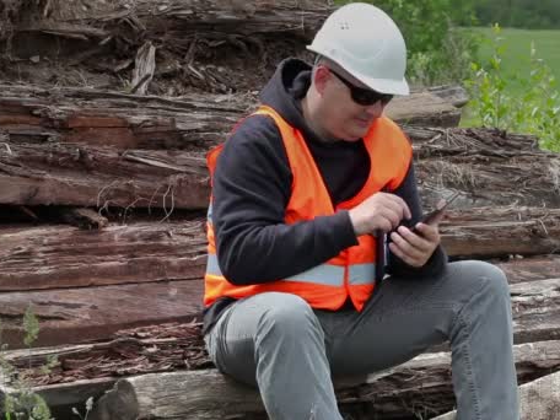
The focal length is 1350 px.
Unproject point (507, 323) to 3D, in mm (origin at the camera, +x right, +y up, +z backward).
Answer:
(755, -377, -4457)

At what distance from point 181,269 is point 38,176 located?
728mm

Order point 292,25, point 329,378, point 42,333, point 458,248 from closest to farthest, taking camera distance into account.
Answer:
point 329,378 < point 42,333 < point 458,248 < point 292,25

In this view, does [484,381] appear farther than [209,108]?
No

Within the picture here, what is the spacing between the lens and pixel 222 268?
169 inches

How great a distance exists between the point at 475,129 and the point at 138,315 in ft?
9.04

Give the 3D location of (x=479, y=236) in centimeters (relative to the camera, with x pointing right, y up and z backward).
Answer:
(99, -13, -666)

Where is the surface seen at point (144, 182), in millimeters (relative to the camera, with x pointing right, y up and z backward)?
(-613, 125, -6089)

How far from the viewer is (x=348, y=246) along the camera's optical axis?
4.20 meters

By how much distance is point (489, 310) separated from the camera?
444 cm

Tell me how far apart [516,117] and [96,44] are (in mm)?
3519

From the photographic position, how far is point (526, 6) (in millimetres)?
34339

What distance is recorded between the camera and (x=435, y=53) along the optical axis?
15918mm

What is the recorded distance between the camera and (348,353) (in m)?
4.50

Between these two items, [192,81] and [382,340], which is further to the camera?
[192,81]

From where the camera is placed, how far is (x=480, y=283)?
4.49 m

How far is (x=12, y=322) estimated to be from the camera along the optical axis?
5301 millimetres

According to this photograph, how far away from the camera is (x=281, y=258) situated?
4.20 metres

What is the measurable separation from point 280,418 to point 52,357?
0.91m

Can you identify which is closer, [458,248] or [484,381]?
[484,381]

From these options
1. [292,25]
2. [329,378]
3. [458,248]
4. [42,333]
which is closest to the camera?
[329,378]

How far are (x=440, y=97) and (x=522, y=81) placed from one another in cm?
182

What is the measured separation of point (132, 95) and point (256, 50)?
169 centimetres
